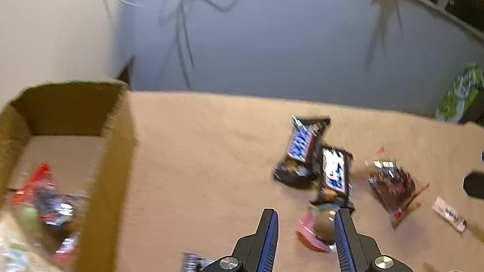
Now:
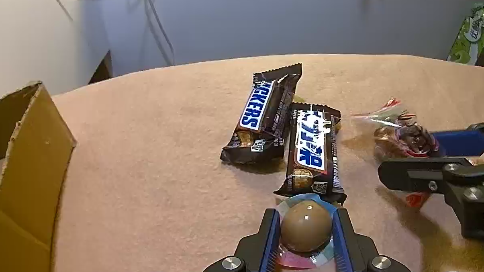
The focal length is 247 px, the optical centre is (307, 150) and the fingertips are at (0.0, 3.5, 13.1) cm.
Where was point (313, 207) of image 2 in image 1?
[337, 213]
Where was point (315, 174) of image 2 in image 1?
[338, 193]
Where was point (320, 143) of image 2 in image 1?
[341, 174]
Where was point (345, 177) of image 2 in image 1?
[354, 197]
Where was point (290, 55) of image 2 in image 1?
[313, 104]
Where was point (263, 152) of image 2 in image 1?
[306, 176]
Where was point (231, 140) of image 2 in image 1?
[281, 165]
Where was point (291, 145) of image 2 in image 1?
[321, 172]
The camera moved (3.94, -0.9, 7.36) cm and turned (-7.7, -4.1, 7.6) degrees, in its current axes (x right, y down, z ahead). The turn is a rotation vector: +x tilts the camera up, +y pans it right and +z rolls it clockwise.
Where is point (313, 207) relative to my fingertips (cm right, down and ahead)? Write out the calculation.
Match in image 1: (337, 213)
Lens distortion: small
Corrected for the turn = (337, 213) rotated by (7.7, 4.1, -7.6) degrees = (360, 174)
Parallax in x = 360 - 313 = 47 px
Pixels from centre = 360 - 307 = 53 px
Depth = (focal length · move right - pixels from centre · move ahead) / parallax = (247 · 3.94 - 53 · 7.36) / 47 = (973.18 - 390.08) / 47 = 583.1 / 47 = 12.4 cm
Right of the camera = (x - centre x) · depth / focal length = (313 - 307) · 12.4 / 247 = 0.3 cm
Down from the camera = (y - centre y) · depth / focal length = (207 - 150) · 12.4 / 247 = 2.9 cm
Offset = (right, down, depth) - fingertips = (0.3, 2.9, 12.4) - (0.0, 3.5, 13.1) = (0.3, -0.6, -0.7) cm
If I closed now, would that point be between the fingertips? yes
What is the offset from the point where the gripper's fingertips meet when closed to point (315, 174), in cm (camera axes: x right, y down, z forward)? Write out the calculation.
Match in image 1: (338, 193)
Lens distortion: small
Corrected for the turn = (338, 193) rotated by (7.7, 4.1, -7.6) degrees = (359, 154)
Parallax in x = 359 - 315 = 44 px
Pixels from centre = 359 - 307 = 52 px
Depth = (focal length · move right - pixels from centre · move ahead) / parallax = (247 · 3.94 - 52 · 7.36) / 44 = (973.18 - 382.72) / 44 = 590.46 / 44 = 13.4 cm
Right of the camera = (x - centre x) · depth / focal length = (315 - 307) · 13.4 / 247 = 0.4 cm
Down from the camera = (y - centre y) · depth / focal length = (174 - 150) · 13.4 / 247 = 1.3 cm
Offset = (right, down, depth) - fingertips = (0.4, 1.3, 13.4) - (0.0, 3.5, 13.1) = (0.4, -2.2, 0.3) cm
If I closed now, would that point be between the fingertips? no
